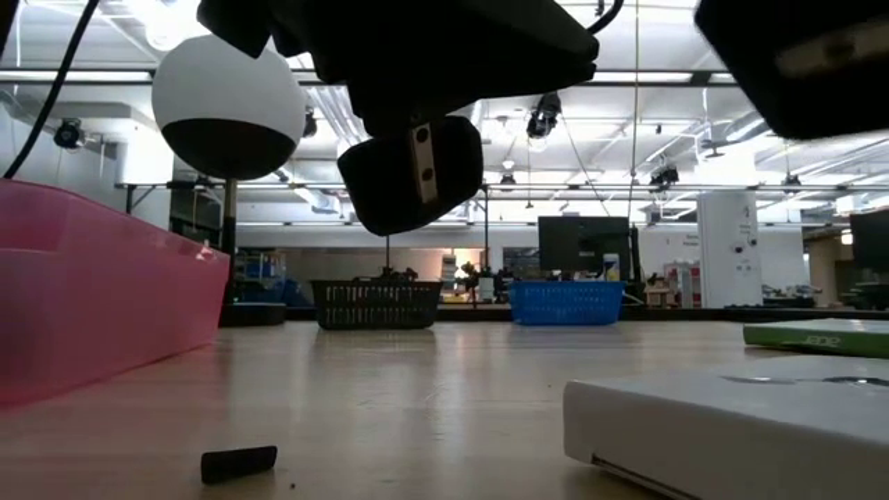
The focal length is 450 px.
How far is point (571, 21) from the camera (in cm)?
11.0
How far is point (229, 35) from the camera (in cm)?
24.3
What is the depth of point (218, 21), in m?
0.236
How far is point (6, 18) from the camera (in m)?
0.365
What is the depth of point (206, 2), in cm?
23.0
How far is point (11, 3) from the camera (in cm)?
36.4
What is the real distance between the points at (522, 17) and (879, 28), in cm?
9.2
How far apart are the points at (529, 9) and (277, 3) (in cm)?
12.3
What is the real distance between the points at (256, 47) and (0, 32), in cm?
28.3
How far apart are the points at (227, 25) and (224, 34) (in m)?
0.005
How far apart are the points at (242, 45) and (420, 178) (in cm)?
13.2
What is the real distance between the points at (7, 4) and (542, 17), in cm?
47.1
